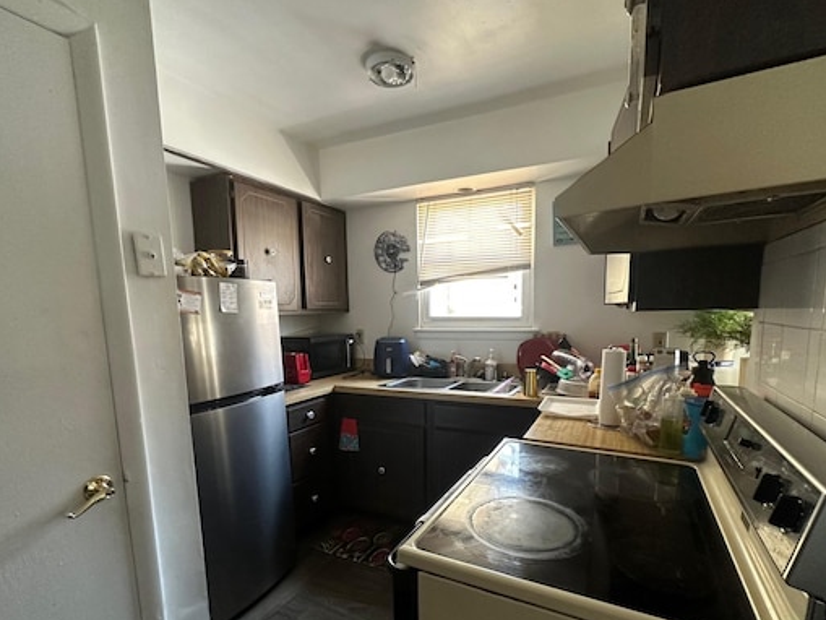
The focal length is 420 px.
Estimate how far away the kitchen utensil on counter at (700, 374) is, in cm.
118.3
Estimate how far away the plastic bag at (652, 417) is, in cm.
132.9
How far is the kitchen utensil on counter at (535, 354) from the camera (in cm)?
262.7
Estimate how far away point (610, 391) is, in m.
1.495
